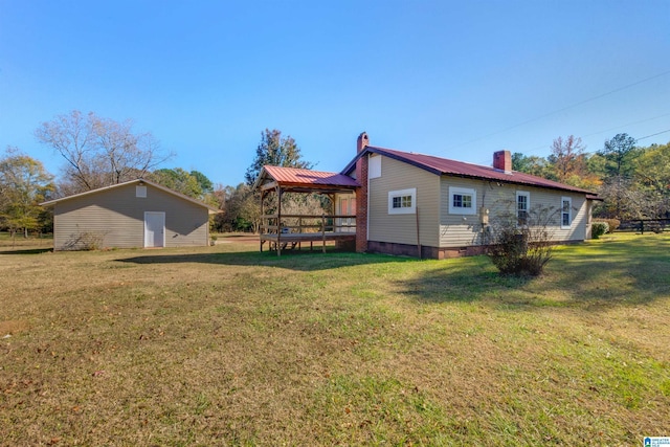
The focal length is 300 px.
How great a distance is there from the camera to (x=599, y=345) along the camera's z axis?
344 cm

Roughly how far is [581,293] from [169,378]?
7.06 m

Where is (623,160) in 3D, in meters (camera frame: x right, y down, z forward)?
(49.03, -10.68, 50.19)

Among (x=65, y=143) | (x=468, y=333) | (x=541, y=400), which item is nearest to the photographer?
(x=541, y=400)

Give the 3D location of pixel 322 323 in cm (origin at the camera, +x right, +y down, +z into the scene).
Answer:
(-17, 144, 423)

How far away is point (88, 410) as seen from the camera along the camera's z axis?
90.9 inches

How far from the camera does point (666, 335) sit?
376 cm

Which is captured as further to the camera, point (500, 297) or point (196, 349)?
point (500, 297)

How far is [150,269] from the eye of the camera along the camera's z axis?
9.48 m

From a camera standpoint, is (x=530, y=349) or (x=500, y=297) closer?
(x=530, y=349)

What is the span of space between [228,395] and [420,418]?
1.57 m

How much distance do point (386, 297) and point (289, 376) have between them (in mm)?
3138

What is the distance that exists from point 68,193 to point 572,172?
60737mm

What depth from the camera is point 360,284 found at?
268 inches

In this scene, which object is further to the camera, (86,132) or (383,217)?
(86,132)

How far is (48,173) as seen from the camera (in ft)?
96.1

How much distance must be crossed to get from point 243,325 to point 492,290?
193 inches

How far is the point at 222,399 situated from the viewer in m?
2.45

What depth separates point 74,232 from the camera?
16688 millimetres

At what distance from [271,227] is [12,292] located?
26.8 ft

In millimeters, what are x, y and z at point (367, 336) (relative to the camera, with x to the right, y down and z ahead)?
(420, 1441, 3762)

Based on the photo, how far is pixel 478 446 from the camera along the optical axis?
1.91m

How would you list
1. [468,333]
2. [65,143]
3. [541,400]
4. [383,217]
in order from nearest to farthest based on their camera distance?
1. [541,400]
2. [468,333]
3. [383,217]
4. [65,143]
